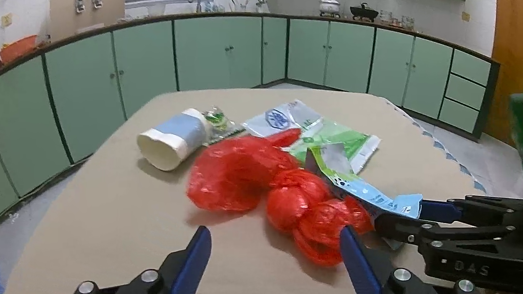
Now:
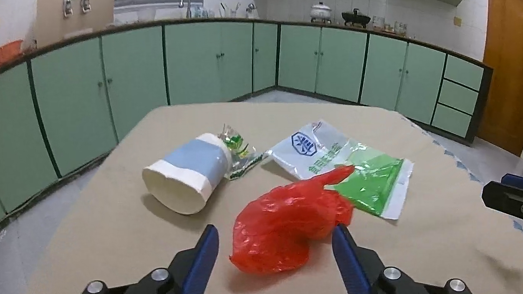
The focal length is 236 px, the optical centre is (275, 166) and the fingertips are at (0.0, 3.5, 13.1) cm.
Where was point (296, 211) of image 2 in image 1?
[239, 157]
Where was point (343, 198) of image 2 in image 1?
[290, 156]
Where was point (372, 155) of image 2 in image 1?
[340, 131]
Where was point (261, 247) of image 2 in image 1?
[213, 187]
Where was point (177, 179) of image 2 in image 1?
[160, 141]
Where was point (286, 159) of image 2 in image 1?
[259, 131]
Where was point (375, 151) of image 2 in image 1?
[345, 128]
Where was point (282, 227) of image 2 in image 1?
[230, 173]
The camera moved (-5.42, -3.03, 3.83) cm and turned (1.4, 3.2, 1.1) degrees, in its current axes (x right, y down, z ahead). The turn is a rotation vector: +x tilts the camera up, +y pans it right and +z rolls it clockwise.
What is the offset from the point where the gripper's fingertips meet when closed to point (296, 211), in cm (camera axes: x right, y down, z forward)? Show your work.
In image 1: (239, 157)
Lens distortion: small
With the camera's turn undone = (239, 157) rotated by (-1.4, -3.2, -1.1) degrees = (225, 164)
Shift in x = 225 - 296 = -71 px
Pixels from centre = 225 - 275 = -50 px
Depth = (focal length · move right - pixels from centre · move ahead) / shift = (236 · (-5.42) - (-50) · 3.83) / (-71) = (-1279.12 - (-191.5)) / (-71) = -1087.62 / (-71) = 15.3 cm
Right of the camera = (x - centre x) · depth / focal length = (296 - 275) · 15.3 / 236 = 1.4 cm
Down from the camera = (y - centre y) · depth / focal length = (211 - 166) · 15.3 / 236 = 2.9 cm
Offset = (right, down, depth) - fingertips = (1.4, 2.9, 15.3) - (0.0, 3.5, 13.1) = (1.4, -0.6, 2.2) cm
Would the fingertips close on that exact spot? no
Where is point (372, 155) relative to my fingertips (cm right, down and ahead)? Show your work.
In image 1: (340, 131)
Lens distortion: too large to triangulate
Depth by eye ≈ 29.8 cm
Right of the camera ≈ 13.0 cm
Down from the camera ≈ -1.5 cm
Offset = (right, down, depth) - fingertips = (13.0, -1.5, 29.8) - (0.0, 3.5, 13.1) = (13.0, -5.0, 16.7) cm
Would the fingertips close on that exact spot? no
